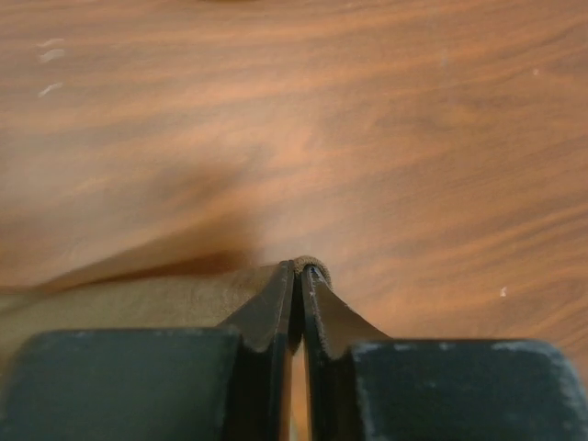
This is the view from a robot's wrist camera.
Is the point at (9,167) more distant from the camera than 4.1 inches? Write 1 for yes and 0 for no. 1
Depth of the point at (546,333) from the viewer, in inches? Depth: 13.4 inches.
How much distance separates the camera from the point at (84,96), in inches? About 8.2 inches.
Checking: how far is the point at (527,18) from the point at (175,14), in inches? I get 10.2 inches.
